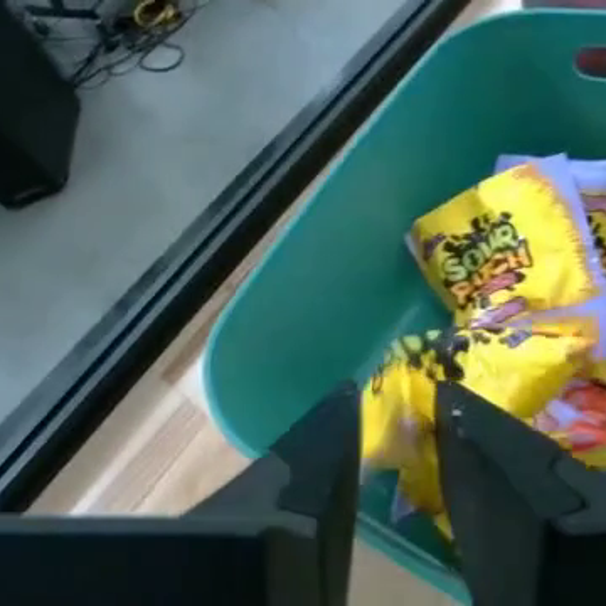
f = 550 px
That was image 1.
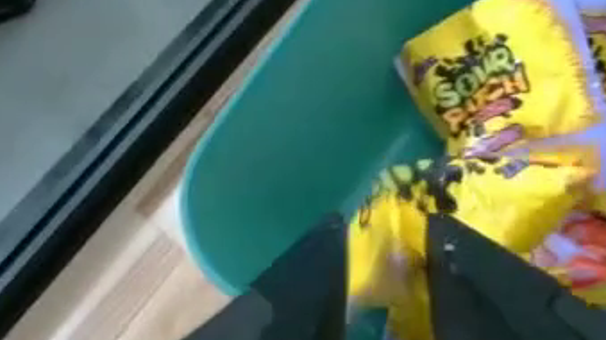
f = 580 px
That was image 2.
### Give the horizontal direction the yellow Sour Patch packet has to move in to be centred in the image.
left

